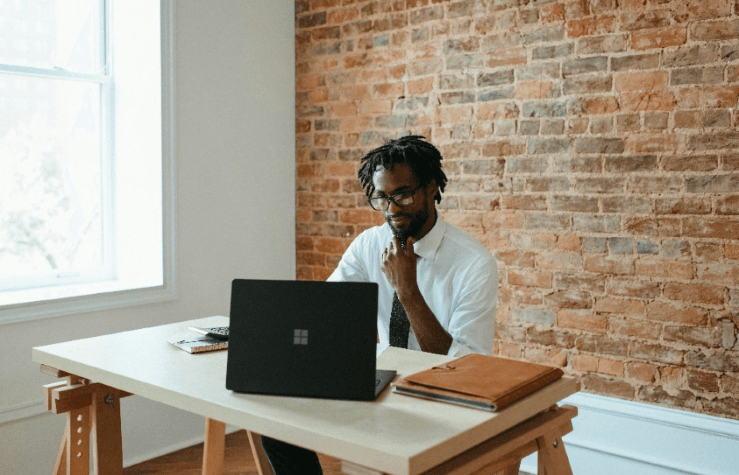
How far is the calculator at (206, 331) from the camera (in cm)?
208.2
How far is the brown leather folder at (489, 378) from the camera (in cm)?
156.4
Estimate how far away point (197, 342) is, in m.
2.004
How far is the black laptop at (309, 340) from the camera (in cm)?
154.4
